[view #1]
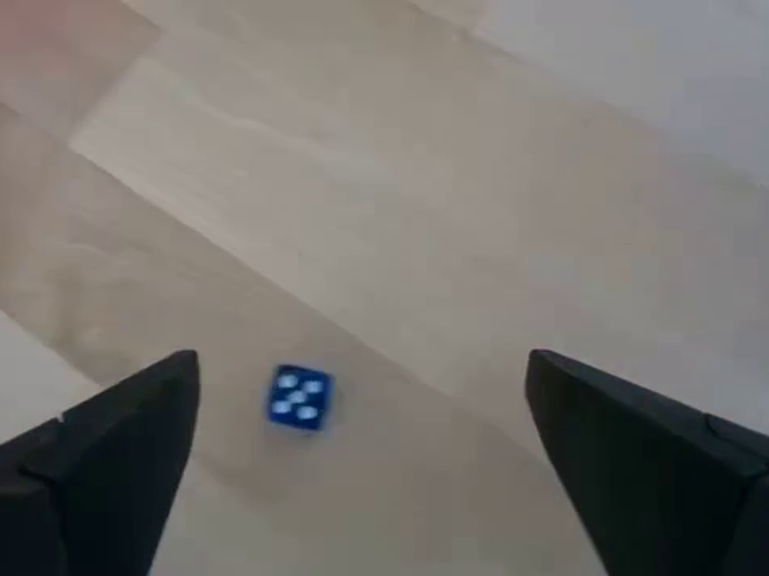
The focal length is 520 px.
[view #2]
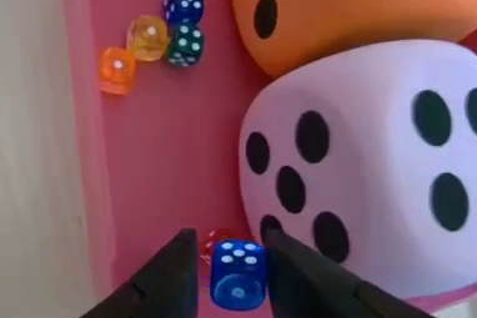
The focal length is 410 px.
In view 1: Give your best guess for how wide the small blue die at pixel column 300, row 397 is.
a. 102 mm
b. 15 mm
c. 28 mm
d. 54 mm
b. 15 mm
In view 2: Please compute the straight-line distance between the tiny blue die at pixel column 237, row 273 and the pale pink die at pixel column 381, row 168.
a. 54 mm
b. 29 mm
a. 54 mm
